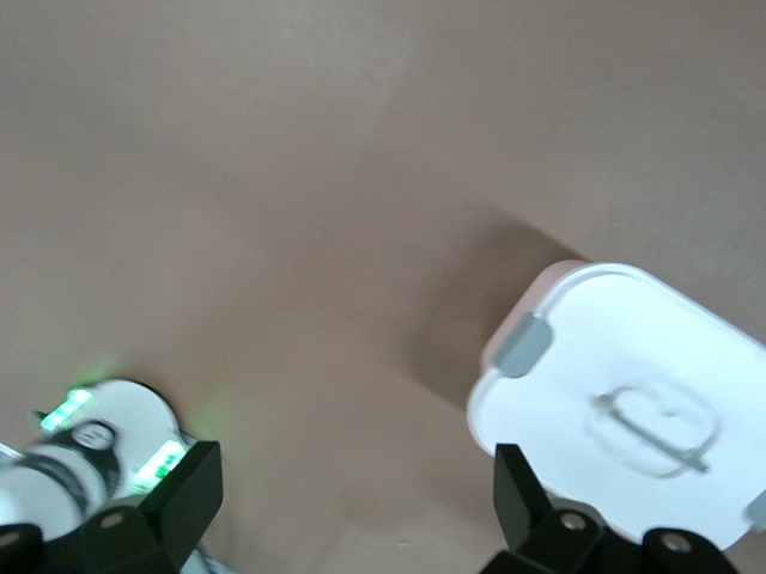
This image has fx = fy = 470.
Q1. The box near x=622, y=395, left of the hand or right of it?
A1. Right

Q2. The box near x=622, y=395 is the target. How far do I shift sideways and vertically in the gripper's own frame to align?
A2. 9.5 inches to the right / 2.5 inches down

